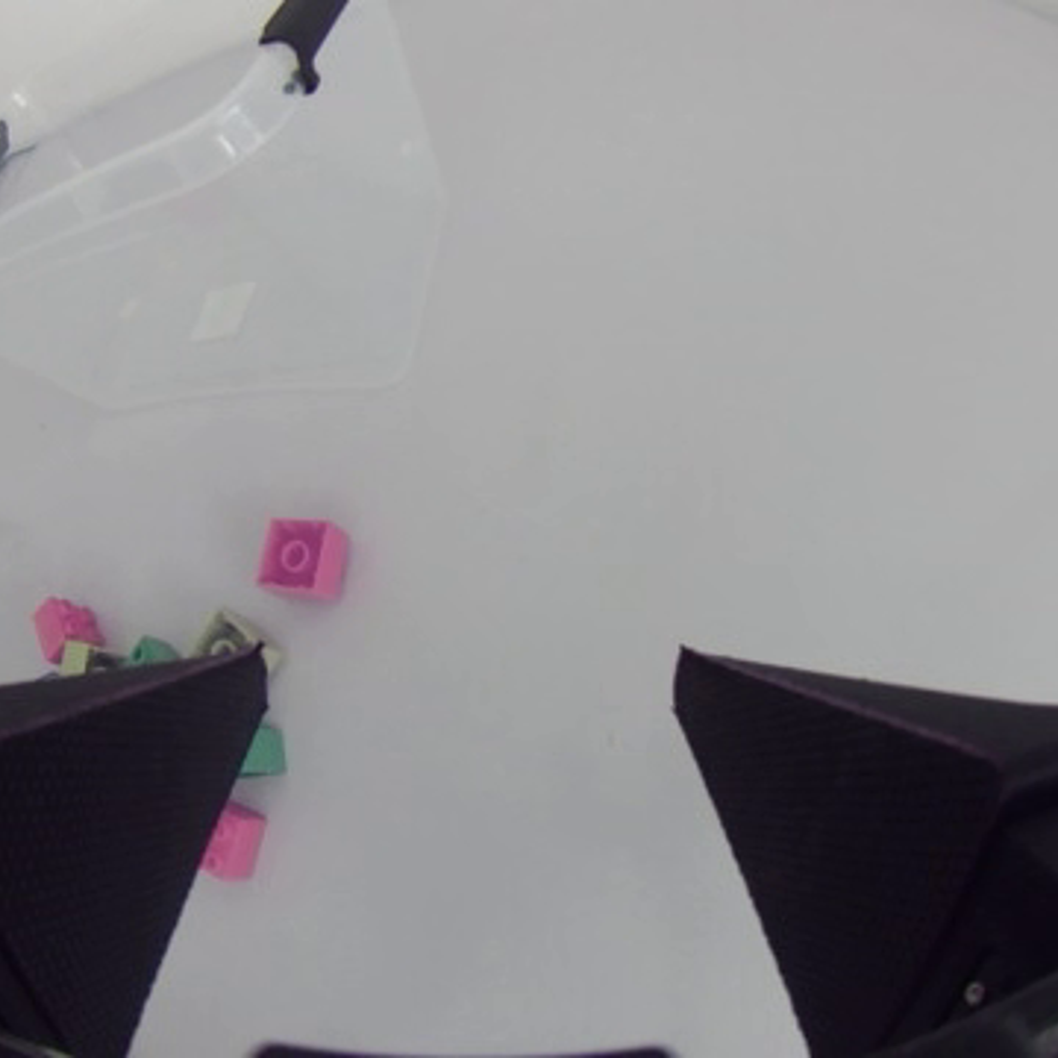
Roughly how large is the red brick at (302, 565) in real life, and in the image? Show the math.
Physical span ≈ 3.5 cm
Endpoints: (297, 596), (310, 518)
Span in pixels = √((310 − 297)² + (596 − 518)²) = 79 px
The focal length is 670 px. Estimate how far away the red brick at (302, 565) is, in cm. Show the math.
Distance from the camera = focal length × physical span ÷ span in pixels = 670 × 3.5 ÷ 79 = 29.7 cm
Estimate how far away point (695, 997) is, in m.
0.183
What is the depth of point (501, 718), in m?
0.247
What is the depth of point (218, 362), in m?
0.328
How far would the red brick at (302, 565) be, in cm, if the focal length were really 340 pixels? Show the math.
Distance from the camera = focal length × physical span ÷ span in pixels = 340 × 3.5 ÷ 79 = 15.1 cm
